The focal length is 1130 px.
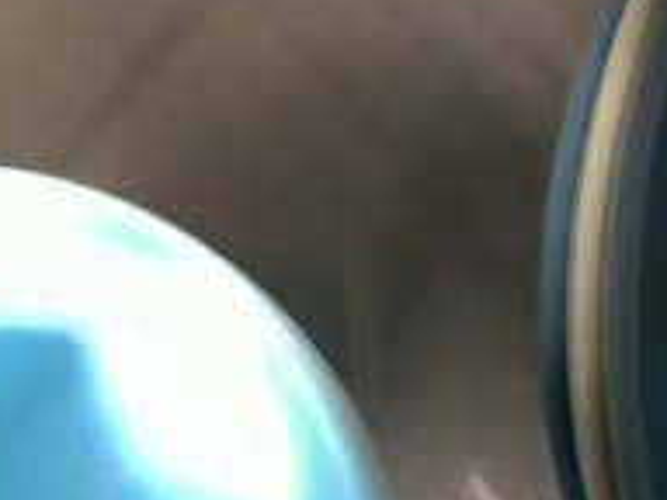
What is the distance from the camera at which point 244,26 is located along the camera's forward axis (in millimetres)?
192

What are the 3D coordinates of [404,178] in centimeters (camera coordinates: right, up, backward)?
(1.2, 1.2, -19.2)

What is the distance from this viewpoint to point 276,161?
0.626 feet

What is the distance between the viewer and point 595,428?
0.104 meters

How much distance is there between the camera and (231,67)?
191 millimetres

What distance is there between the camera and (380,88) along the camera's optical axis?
193 millimetres

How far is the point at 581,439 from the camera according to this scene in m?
0.106

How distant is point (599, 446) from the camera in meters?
0.104

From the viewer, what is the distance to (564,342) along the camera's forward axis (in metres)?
0.107

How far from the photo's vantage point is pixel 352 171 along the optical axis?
0.192 metres

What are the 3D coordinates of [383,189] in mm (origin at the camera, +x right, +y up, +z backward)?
(8, 10, -192)
